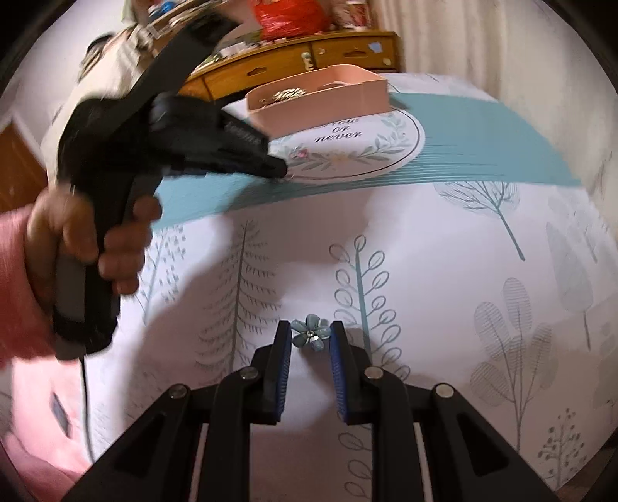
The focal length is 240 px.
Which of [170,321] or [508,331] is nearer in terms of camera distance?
[508,331]

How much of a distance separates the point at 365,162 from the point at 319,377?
0.602 ft

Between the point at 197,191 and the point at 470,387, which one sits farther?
the point at 197,191

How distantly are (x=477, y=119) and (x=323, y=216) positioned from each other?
0.282 meters

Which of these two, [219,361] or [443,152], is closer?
[219,361]

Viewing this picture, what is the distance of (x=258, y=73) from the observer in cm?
73.8

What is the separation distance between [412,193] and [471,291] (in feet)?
0.296

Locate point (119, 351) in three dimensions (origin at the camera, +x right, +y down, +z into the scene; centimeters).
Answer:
(-18.0, 8.1, 15.8)

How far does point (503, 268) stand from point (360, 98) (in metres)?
0.243

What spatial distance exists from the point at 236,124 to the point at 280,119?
17.0 cm

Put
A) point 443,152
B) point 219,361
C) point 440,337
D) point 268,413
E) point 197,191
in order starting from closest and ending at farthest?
1. point 268,413
2. point 440,337
3. point 219,361
4. point 443,152
5. point 197,191

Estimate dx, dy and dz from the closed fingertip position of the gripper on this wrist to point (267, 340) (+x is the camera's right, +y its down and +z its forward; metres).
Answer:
(-0.027, 0.009, 0.010)

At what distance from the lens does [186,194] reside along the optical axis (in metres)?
0.245

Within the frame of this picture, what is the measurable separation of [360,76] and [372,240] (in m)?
0.285

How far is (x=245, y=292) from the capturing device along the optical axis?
0.160 m

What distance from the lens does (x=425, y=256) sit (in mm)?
143

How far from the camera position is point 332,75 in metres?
0.293

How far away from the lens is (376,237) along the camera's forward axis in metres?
0.158

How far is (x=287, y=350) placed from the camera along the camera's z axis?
0.331 ft

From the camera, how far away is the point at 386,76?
338mm

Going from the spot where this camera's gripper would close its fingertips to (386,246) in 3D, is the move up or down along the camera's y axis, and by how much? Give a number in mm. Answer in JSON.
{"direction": "up", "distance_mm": 49}

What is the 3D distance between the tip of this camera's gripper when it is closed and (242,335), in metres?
0.048

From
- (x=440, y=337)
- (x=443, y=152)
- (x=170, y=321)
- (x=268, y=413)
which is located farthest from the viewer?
(x=443, y=152)

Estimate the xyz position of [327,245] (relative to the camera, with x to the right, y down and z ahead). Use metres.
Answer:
(0.012, -0.014, 0.164)

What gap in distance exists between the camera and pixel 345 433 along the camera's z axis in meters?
0.103

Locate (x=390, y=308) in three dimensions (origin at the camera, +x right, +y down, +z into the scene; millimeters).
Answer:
(48, 25, 133)

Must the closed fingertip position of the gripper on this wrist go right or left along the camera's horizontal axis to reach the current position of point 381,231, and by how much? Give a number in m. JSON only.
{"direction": "right", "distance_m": 0.049}
